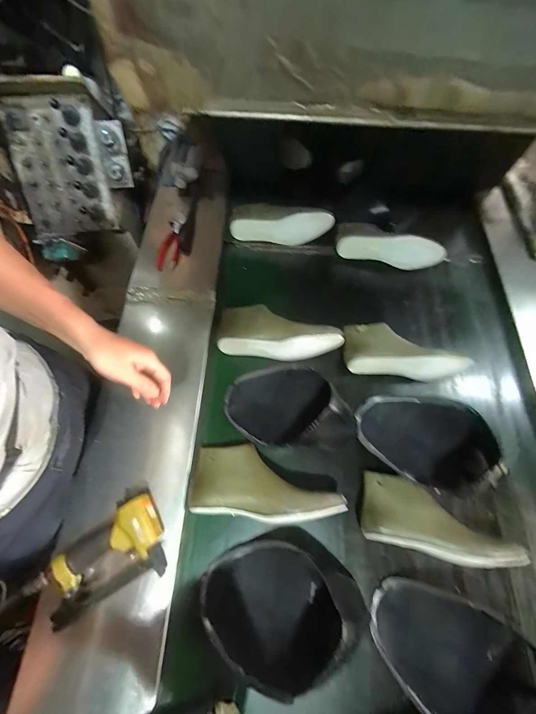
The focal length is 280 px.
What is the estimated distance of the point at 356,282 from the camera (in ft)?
2.725

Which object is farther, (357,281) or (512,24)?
(357,281)

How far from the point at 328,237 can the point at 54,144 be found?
84.9 centimetres

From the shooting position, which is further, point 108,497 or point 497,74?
point 108,497

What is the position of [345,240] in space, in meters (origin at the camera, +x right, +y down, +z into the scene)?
(0.212, -0.320, 0.763)

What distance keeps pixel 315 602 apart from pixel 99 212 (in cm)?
114.0

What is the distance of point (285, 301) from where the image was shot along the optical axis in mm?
888

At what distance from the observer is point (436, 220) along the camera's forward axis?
3.130ft

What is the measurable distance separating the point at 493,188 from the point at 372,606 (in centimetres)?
134.0

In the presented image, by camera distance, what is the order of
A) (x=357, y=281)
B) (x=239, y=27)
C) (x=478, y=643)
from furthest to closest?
(x=357, y=281) → (x=478, y=643) → (x=239, y=27)

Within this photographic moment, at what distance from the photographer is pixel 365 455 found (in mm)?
593

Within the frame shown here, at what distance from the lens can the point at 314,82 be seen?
37.6 centimetres

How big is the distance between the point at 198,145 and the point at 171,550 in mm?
1164

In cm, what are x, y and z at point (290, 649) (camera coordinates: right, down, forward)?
(3.9, 50.0, 47.7)

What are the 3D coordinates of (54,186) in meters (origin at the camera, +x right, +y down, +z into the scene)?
(-0.657, -0.525, 0.860)

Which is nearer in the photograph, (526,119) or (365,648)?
(526,119)

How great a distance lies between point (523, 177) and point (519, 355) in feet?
2.708

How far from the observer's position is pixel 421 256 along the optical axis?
0.764m

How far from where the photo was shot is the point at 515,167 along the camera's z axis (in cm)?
108.2

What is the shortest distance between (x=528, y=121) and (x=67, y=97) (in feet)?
3.598

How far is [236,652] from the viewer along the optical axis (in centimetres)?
47.6

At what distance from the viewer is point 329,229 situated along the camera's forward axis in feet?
2.692

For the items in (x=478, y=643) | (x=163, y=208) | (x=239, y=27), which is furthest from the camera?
(x=163, y=208)
